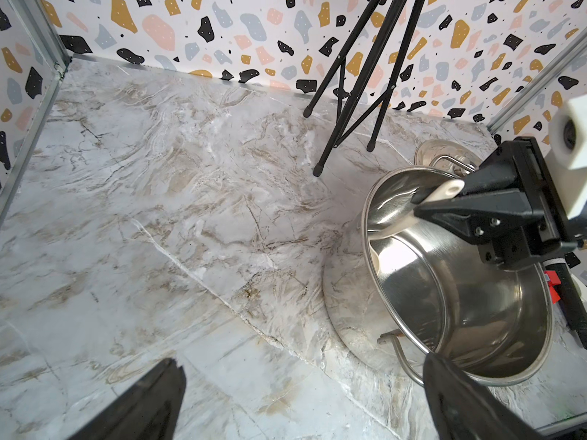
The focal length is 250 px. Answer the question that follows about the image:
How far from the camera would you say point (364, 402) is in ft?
1.123

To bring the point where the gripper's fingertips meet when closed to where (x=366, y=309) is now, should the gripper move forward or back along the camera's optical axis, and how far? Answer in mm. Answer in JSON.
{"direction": "forward", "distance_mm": 178}

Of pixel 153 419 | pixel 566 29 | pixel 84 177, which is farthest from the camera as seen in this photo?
pixel 566 29

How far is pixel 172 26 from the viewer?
518 millimetres

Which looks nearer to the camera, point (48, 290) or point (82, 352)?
point (82, 352)

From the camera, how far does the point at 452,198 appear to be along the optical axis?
206mm

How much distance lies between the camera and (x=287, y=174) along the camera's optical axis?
50.3 centimetres

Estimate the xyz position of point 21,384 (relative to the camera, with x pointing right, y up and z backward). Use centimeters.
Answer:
(-30.2, -17.1, -28.0)

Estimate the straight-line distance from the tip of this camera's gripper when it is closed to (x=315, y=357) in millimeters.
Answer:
298

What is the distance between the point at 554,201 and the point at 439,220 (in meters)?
0.080

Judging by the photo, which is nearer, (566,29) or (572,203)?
(572,203)

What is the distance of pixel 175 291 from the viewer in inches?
14.08

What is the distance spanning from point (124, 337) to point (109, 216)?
17.3 cm

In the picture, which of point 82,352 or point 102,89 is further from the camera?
point 102,89

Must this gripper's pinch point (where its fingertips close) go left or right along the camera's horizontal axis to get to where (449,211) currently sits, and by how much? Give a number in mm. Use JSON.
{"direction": "right", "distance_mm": 131}

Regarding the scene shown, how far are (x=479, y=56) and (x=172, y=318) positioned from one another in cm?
88.7

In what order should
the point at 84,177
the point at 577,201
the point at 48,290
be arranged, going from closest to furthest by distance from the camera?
1. the point at 577,201
2. the point at 48,290
3. the point at 84,177

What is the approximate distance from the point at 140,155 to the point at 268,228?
0.253 meters

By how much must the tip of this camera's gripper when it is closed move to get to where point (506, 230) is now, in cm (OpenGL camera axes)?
(17.9, 4.5, -11.0)

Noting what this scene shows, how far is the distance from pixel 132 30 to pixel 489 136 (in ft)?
3.209

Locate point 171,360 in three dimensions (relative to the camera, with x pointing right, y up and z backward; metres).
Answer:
(-0.045, -0.049, -0.092)

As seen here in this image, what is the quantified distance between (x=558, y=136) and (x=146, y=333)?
1.460 ft

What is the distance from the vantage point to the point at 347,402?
33.8 centimetres

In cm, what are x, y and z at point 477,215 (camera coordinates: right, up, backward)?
(15.4, 0.4, -19.9)

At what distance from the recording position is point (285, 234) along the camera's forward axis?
43.9 centimetres

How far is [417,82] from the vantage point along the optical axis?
68.1cm

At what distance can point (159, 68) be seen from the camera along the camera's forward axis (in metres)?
0.567
